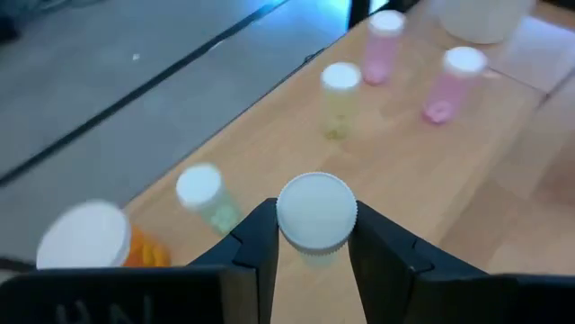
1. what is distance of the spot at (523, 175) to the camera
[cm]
27.2 centimeters
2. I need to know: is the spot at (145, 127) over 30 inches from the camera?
yep
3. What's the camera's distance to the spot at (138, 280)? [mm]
35 millimeters
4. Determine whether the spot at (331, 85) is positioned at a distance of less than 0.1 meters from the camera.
nope
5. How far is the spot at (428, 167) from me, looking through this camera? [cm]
23.2 centimeters
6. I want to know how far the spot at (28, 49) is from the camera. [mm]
1989 millimeters
